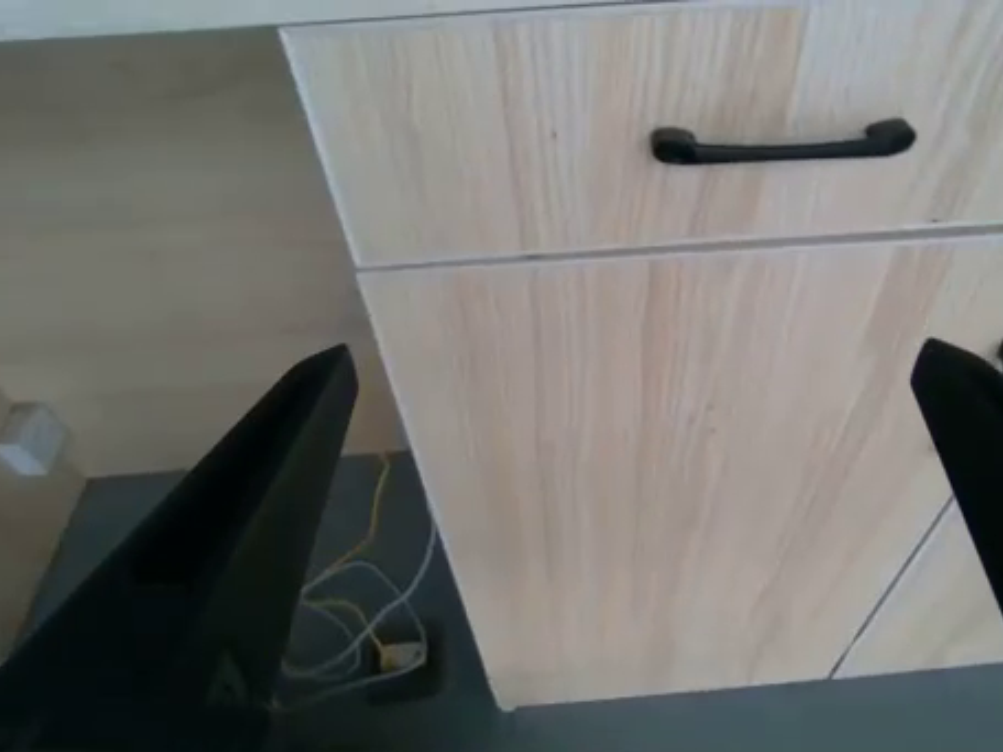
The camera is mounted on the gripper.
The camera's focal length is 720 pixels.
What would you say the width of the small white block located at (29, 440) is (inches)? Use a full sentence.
The real width of the small white block located at (29, 440) is roughly 4.4 in.
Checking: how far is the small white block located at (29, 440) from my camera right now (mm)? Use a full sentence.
Relative to the camera, the small white block located at (29, 440) sits at a depth of 1183 mm.
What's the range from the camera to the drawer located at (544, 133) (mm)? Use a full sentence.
The estimated depth of the drawer located at (544, 133) from the camera is 339 mm.
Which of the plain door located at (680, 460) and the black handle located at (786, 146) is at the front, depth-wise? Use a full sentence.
In the comparison between the plain door located at (680, 460) and the black handle located at (786, 146), the closer to the camera is the black handle.
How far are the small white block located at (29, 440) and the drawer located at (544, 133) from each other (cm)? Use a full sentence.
The actual distance between the small white block located at (29, 440) and the drawer located at (544, 133) is close to 125.5 cm.
